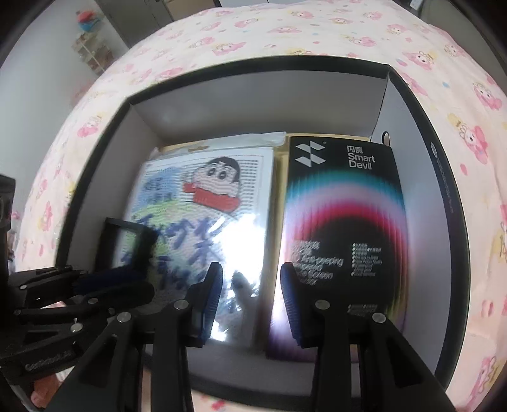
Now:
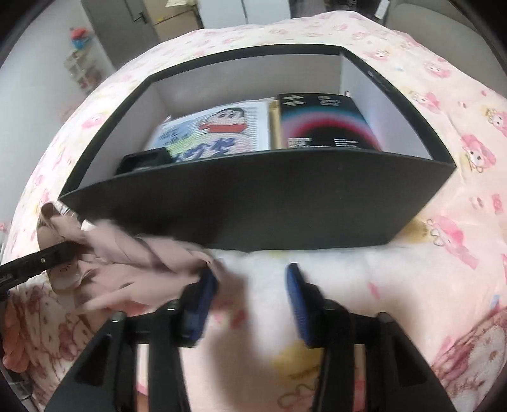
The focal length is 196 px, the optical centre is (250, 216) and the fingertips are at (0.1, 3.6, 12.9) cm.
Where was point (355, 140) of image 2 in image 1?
[380, 247]
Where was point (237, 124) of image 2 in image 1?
[228, 195]
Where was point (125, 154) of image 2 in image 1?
[107, 215]
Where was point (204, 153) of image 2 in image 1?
[187, 238]
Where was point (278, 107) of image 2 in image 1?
[288, 160]
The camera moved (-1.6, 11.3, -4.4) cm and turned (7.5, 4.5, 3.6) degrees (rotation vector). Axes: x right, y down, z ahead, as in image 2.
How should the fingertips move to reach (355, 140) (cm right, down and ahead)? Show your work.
Same point in image 1: (380, 247)
Lens distortion: too large to triangulate
Depth by eye: about 17.0 cm
Right of the camera: about 10.8 cm
Down from the camera: about -7.8 cm
From the fingertips = (right, down, depth) - fingertips = (10.8, -7.8, 17.0) - (0.1, 3.6, 12.9) = (10.7, -11.4, 4.1) cm
Between the fingers? no
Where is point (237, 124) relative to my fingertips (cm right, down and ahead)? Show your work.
Same point in image 1: (228, 195)
Lens distortion: too large to triangulate
Depth by eye: about 21.2 cm
Right of the camera: about -1.6 cm
Down from the camera: about -10.8 cm
From the fingertips = (right, down, depth) - fingertips = (-1.6, -10.8, 21.2) - (0.1, 3.6, 12.9) = (-1.7, -14.4, 8.3) cm
Between the fingers? no
